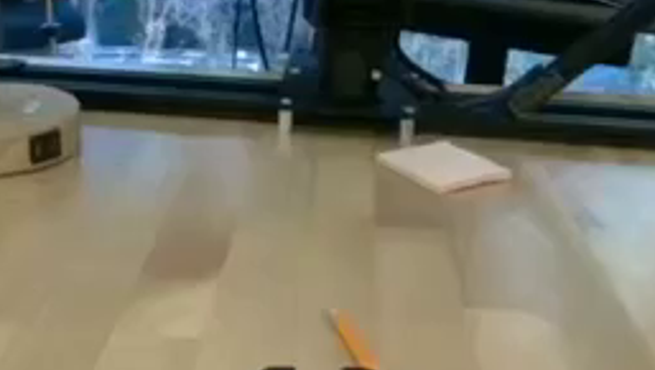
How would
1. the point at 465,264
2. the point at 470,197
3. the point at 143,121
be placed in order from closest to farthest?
the point at 465,264
the point at 470,197
the point at 143,121

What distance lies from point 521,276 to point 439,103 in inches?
11.88

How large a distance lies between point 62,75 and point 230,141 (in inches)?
8.15

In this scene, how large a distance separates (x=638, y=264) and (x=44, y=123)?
0.43 meters

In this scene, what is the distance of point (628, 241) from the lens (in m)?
0.58

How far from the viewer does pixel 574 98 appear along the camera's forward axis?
841mm

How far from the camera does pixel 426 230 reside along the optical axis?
22.57 inches

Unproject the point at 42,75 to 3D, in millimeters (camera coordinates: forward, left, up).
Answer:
(797, 280, 107)

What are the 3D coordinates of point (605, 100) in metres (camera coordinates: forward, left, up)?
(0.841, -0.266, 0.079)

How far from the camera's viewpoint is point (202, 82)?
797 mm

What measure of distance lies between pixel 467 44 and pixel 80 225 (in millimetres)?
439

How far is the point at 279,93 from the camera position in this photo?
78.2 centimetres

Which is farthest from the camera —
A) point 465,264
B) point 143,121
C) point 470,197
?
point 143,121

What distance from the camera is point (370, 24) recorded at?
2.381 ft

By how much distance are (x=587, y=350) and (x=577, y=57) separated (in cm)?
35.1

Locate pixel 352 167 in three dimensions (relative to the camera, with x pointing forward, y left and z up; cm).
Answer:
(67.4, -1.8, 1.3)

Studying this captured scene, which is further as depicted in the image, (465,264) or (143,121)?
(143,121)

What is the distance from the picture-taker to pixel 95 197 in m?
0.58

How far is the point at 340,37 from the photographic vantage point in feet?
2.39

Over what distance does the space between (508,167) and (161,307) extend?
35.7 cm

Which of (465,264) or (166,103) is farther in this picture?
(166,103)

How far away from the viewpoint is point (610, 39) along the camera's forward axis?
0.71m
